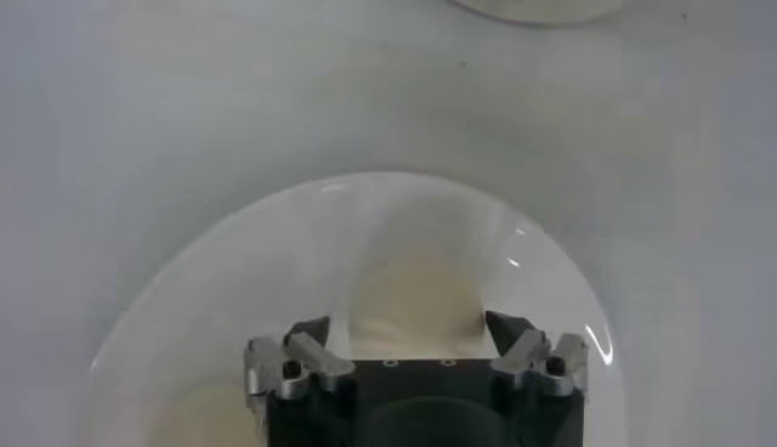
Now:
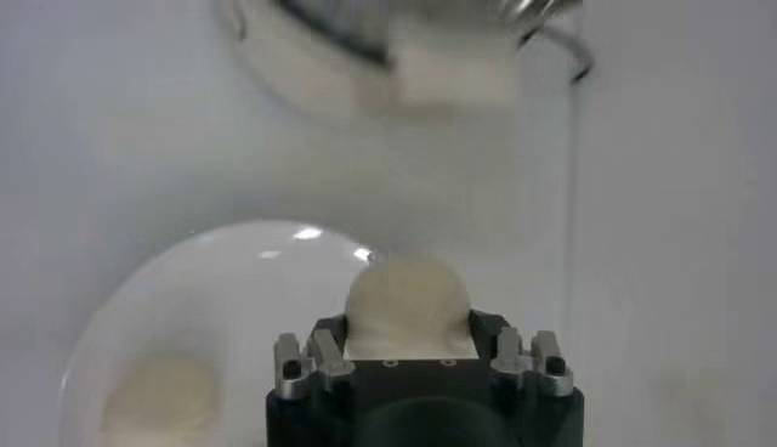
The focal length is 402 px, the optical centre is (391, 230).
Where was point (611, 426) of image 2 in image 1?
out of view
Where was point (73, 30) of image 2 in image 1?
out of view
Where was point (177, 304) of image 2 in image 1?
[240, 315]
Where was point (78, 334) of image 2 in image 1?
[101, 352]
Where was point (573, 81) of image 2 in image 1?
out of view
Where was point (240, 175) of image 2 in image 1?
[335, 124]
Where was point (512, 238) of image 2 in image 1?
[713, 236]
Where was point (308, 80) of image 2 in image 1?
out of view
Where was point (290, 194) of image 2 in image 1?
[406, 157]
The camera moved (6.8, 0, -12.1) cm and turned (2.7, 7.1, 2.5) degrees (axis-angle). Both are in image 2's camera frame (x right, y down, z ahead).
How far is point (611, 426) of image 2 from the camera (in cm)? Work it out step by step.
In image 1: out of view, so can't triangulate
Estimated depth: about 48.0 cm
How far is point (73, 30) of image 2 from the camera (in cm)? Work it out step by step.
In image 1: out of view, so can't triangulate
Estimated depth: about 31.0 cm
